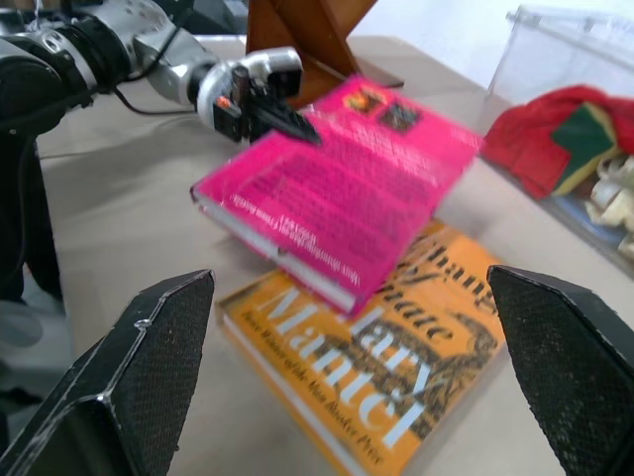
* **camera-to-point x=384, y=66 distance:** 0.724 m
* **distant one of point x=179, y=333, point x=52, y=108:** Point x=52, y=108
* **point x=478, y=356 depth value:** 0.271 m
* **range to point x=438, y=402:** 0.243 m
* **distance from camera to point x=106, y=31:** 0.346 m
* **point x=64, y=249 range from camera:** 0.323 m
